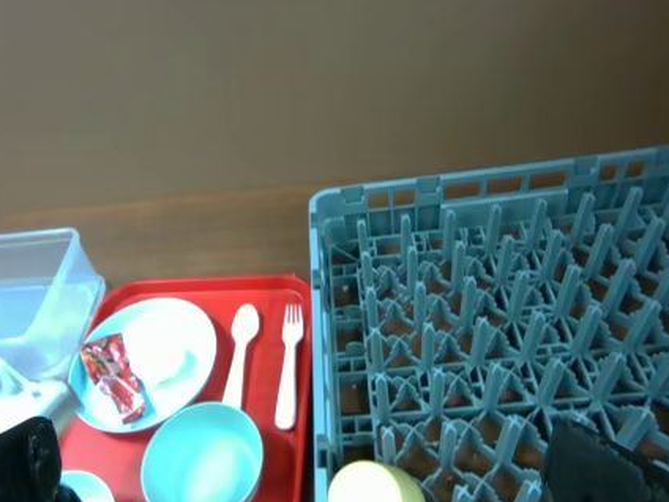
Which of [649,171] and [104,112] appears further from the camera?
[104,112]

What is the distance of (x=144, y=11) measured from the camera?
0.636 meters

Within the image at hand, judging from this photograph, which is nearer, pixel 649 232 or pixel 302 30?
pixel 649 232

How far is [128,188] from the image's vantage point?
0.839 meters

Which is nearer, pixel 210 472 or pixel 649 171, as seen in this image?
pixel 210 472

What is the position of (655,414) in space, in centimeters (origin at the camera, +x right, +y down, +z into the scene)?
(30.5, 15.6, 50.2)

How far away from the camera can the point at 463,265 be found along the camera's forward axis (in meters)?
0.609

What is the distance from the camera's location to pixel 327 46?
671 mm

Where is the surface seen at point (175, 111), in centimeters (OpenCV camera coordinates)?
(-23.2, -20.4, 73.5)

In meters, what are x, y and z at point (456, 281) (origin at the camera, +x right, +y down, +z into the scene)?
(0.144, 0.037, 0.620)

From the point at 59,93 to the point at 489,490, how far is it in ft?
2.425

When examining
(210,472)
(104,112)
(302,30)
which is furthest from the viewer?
(104,112)

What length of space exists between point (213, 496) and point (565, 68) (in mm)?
675

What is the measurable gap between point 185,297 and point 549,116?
572 millimetres

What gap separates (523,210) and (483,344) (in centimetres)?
20.8

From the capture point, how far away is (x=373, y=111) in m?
0.740

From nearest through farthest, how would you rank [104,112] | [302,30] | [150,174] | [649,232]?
[649,232] < [302,30] < [104,112] < [150,174]

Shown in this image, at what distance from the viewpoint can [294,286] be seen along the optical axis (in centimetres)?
66.5

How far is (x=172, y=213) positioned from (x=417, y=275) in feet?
1.405

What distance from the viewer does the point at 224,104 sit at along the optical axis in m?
0.730

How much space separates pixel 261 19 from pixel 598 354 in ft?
1.812

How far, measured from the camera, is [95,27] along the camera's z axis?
648 millimetres

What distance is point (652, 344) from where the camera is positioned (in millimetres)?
545
